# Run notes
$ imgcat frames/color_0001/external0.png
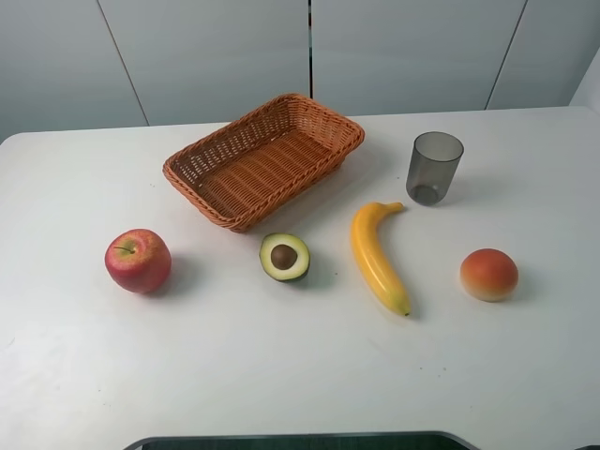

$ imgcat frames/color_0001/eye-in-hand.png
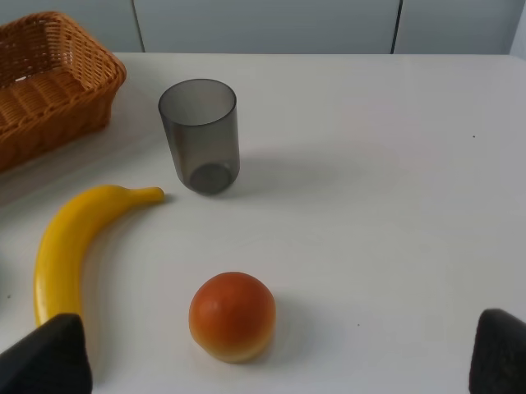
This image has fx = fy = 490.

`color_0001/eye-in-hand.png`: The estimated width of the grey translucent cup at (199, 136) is 6.6 centimetres.
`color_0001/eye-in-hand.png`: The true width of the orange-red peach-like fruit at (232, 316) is 6.6 centimetres.
